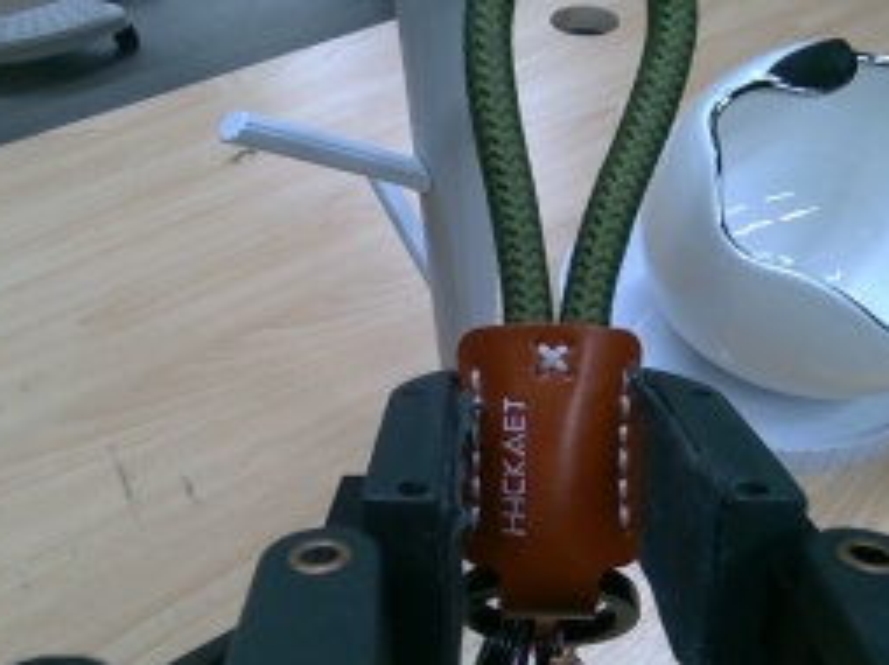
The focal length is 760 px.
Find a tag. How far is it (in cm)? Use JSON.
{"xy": [551, 491], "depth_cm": 9.4}
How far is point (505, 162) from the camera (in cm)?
10.2
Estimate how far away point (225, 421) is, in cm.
31.1
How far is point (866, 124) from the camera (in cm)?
29.8
